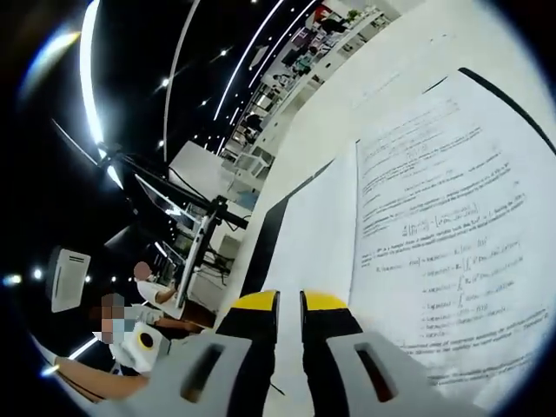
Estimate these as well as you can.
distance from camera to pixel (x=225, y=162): 364.1 centimeters.
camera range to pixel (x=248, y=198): 395.6 centimeters.
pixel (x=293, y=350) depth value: 14.1 centimeters.
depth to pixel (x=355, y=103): 30.4 centimeters.
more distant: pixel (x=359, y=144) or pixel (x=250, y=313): Pixel (x=359, y=144).
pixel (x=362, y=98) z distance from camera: 28.6 centimeters.
